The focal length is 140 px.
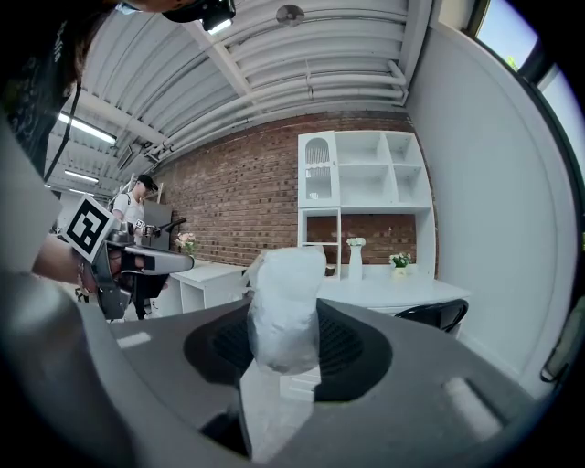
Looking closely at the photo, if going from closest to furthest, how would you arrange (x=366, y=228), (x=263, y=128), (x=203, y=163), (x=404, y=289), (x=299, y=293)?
1. (x=299, y=293)
2. (x=404, y=289)
3. (x=366, y=228)
4. (x=263, y=128)
5. (x=203, y=163)

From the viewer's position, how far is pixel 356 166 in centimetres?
92.2

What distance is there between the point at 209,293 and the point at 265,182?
3.849ft

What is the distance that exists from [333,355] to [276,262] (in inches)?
2.77

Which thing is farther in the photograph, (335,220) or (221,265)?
(221,265)

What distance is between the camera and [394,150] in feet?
3.270

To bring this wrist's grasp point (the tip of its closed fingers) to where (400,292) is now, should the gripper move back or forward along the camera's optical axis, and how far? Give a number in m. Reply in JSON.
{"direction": "forward", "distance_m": 0.477}

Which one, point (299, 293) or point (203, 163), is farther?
point (203, 163)

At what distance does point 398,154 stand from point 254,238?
164.3cm

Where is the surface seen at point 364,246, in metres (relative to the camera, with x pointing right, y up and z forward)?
(0.648, -0.130, 1.132)

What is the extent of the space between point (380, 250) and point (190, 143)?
2860mm

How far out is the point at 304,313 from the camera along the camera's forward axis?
8.5 centimetres

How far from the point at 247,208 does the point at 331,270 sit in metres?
1.059

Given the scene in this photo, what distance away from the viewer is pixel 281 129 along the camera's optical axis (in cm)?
144.4

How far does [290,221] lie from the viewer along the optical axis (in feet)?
4.347

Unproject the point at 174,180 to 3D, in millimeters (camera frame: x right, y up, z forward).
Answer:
(-2060, 905, 1929)

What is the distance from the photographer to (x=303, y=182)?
984mm

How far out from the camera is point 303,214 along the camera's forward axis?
102.8cm

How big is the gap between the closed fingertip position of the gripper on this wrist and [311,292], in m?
0.029

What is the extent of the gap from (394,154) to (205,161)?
237.2cm

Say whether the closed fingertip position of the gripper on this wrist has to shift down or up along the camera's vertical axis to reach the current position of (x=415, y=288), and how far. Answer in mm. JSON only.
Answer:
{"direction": "down", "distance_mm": 270}

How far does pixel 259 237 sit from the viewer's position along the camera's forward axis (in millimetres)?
1394

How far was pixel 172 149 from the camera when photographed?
66.86 inches

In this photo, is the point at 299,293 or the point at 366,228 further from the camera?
the point at 366,228

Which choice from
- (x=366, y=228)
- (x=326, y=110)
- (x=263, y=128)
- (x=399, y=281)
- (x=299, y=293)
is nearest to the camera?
(x=299, y=293)

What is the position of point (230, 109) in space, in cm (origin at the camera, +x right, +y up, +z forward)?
(-70.4, 143.9, 122.8)

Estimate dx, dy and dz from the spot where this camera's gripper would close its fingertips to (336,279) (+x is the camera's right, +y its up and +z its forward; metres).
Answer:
(0.319, -0.270, 0.778)
